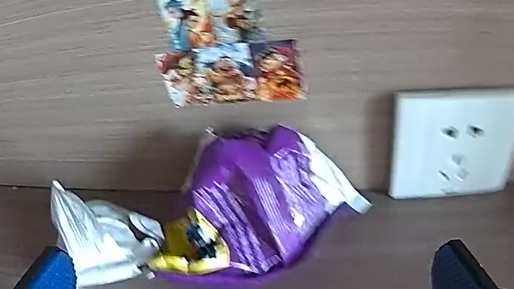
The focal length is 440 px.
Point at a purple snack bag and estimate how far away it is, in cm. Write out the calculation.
Location: (264, 190)
Edges: (201, 150), (284, 266)
Span in pixels = √((284 - 201)² + (266 - 150)²) = 143 px
True span ≈ 8.2 cm
Depth = focal length × true span / span in pixels = 440 × 8.2 / 143 = 25.2 cm
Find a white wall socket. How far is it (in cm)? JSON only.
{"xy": [457, 141], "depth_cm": 25.8}
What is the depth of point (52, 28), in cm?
25.4
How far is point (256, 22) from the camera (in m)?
0.237
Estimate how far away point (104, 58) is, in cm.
26.5
